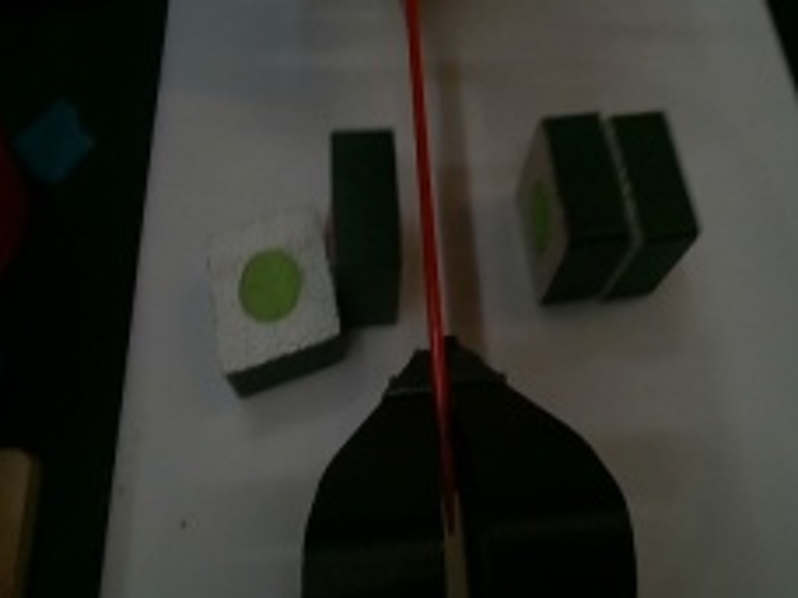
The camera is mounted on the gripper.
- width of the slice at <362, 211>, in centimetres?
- 1.9 centimetres
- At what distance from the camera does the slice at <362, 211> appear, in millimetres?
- 154 millimetres
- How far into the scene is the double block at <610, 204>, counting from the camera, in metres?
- 0.161 metres
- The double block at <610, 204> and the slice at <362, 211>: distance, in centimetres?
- 7.4 centimetres
